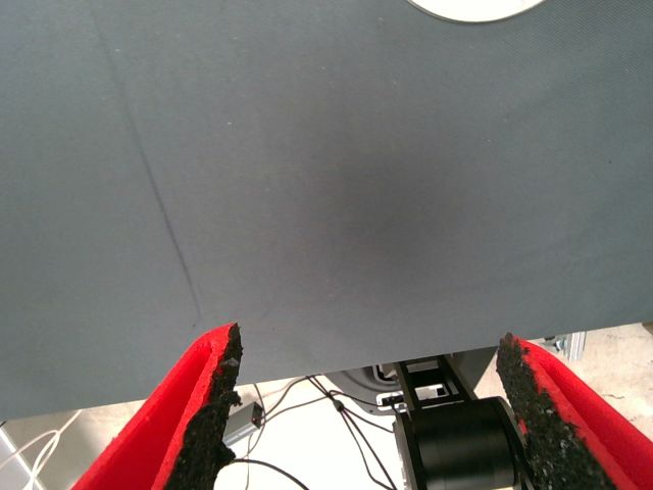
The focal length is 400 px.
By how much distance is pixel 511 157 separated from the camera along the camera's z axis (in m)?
0.268

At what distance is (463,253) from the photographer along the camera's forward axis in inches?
11.68

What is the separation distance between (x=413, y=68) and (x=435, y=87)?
0.058ft

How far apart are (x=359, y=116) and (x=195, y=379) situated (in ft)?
0.688

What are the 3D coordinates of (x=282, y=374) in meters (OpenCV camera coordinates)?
(-0.043, 0.105, 0.338)

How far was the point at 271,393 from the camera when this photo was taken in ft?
5.013

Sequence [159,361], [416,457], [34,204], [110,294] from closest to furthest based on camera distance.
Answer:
[34,204] < [110,294] < [159,361] < [416,457]

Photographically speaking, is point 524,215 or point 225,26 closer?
point 225,26

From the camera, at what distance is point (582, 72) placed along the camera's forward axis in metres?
0.247

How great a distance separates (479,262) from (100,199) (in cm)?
27.3

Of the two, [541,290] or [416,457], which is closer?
[541,290]

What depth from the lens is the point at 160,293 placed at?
0.299m

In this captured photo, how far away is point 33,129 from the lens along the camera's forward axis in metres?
0.247

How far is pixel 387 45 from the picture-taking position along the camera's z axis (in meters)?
0.236

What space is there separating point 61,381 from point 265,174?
25.3 centimetres

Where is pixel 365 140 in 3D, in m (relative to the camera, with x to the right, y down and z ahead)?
(0.021, -0.071, 0.258)

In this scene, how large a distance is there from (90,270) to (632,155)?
1.285 ft

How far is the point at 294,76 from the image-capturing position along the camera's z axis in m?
0.241

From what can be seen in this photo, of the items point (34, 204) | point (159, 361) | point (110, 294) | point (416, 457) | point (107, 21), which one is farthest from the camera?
point (416, 457)

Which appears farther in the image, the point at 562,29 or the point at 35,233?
the point at 35,233

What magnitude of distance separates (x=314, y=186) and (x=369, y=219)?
0.150ft

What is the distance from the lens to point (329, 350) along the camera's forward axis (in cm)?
33.0

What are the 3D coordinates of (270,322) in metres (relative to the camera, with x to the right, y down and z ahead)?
(-0.049, 0.057, 0.315)
